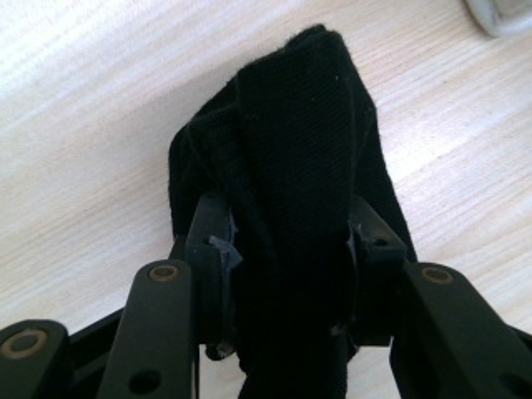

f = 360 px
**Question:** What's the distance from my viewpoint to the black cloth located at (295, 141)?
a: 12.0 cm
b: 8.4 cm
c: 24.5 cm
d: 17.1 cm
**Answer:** b

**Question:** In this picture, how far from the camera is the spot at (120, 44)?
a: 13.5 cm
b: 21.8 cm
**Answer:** a

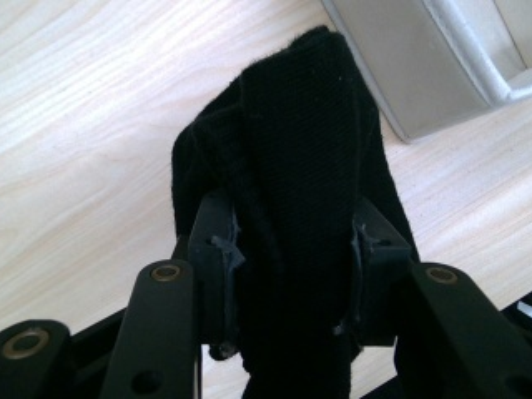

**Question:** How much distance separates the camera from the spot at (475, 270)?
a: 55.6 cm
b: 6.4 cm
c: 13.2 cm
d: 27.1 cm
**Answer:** d

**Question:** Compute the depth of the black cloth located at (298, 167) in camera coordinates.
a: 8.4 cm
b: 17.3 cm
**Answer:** a

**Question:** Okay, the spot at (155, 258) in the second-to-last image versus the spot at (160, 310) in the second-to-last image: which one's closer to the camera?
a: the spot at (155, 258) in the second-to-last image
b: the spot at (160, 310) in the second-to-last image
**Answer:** b

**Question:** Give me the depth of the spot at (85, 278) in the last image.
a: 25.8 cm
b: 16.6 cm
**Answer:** a

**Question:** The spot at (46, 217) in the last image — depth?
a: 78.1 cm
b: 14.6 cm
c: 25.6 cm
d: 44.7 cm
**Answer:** c

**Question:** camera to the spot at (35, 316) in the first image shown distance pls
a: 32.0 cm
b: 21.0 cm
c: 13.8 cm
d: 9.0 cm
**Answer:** c

